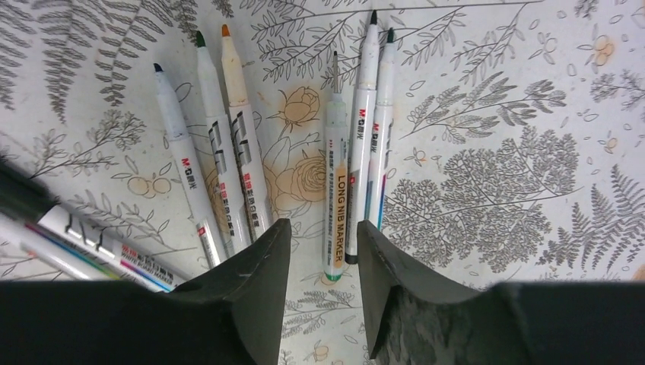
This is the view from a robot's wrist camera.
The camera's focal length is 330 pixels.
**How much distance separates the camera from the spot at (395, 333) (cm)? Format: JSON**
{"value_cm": 6.8}

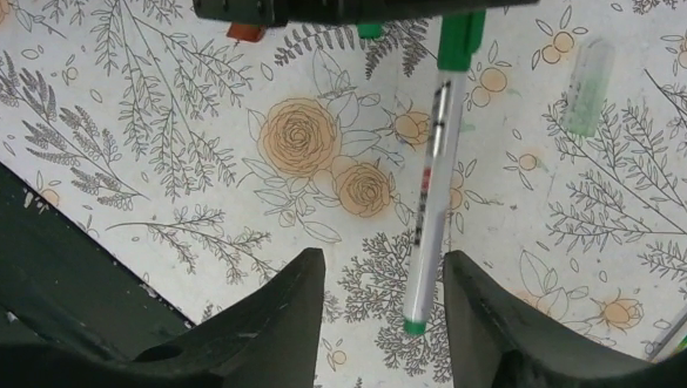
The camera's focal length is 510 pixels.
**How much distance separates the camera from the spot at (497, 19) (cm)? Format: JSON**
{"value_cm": 23.3}

